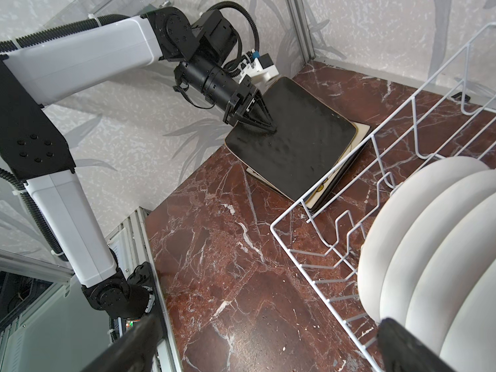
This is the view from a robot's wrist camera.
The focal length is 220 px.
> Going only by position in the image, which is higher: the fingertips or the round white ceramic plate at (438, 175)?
The round white ceramic plate at (438, 175)
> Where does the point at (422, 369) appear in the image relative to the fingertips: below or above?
Below
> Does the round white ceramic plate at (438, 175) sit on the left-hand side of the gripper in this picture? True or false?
False
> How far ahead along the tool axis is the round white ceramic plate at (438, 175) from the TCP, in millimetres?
About 126 millimetres
